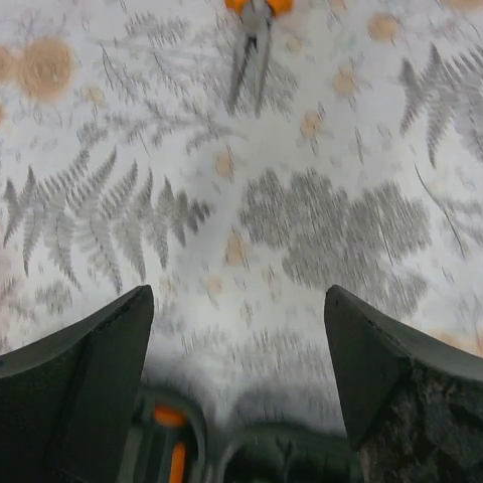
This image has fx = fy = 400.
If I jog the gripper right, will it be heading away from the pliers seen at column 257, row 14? No.
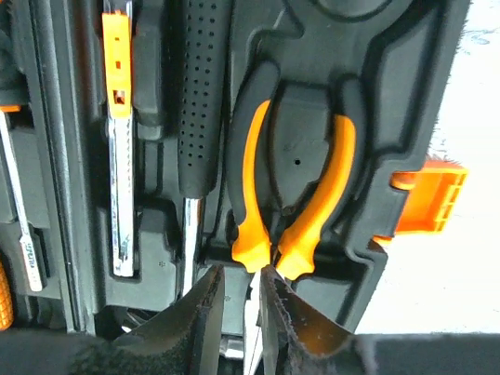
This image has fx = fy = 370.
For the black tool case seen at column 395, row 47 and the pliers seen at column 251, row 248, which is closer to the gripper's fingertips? pliers
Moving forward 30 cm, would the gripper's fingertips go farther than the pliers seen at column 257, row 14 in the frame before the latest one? Yes.
